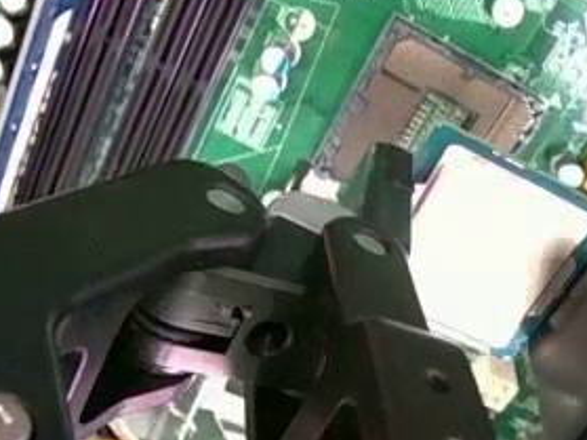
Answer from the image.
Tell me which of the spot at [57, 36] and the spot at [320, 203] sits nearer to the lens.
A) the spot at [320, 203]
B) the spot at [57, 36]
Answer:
A
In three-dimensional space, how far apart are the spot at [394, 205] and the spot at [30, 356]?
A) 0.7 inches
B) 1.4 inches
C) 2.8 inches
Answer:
C
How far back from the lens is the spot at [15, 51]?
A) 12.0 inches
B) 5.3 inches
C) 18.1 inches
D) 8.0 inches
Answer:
D
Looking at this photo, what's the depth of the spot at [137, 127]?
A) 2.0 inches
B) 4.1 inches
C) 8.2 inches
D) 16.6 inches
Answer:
C
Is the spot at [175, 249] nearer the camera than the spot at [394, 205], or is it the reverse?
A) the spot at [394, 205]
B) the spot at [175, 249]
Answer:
B
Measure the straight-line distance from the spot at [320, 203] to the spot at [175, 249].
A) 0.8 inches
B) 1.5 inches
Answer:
B
